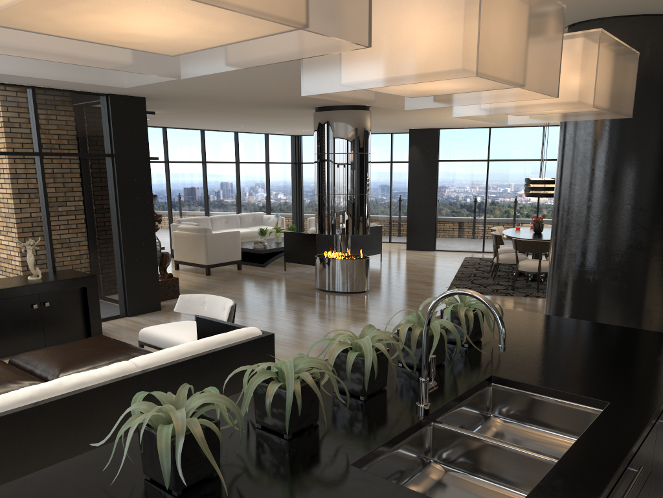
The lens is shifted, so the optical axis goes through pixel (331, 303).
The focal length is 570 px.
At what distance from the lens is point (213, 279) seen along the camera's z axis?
9983 millimetres

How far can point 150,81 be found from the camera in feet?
19.8

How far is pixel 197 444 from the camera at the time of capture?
1414 mm

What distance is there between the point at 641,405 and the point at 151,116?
939 cm

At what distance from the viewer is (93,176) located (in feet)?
22.5

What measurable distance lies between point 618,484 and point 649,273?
2731 millimetres

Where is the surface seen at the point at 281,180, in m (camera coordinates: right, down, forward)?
(-1.30, -3.19, 14.81)

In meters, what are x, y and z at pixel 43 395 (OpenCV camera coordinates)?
(-1.41, 0.45, 2.81)

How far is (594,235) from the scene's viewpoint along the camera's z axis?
3.77 m

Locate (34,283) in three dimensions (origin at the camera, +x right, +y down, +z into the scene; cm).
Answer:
(-299, -20, 576)

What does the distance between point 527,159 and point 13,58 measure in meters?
9.97

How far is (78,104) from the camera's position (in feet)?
21.7

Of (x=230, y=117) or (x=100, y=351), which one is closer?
(x=100, y=351)

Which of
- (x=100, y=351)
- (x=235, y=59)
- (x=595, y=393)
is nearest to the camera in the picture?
(x=235, y=59)

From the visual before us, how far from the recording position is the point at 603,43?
1955mm

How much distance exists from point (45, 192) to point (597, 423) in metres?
6.36

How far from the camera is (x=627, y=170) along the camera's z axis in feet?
11.9

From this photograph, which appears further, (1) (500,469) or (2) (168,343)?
(2) (168,343)

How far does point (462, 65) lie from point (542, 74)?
15.9 inches

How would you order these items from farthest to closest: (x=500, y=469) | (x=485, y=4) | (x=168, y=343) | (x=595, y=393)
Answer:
(x=168, y=343) → (x=595, y=393) → (x=500, y=469) → (x=485, y=4)

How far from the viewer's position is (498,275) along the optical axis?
10061 millimetres

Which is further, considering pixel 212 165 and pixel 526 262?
pixel 212 165

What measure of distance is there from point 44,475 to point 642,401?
1857mm
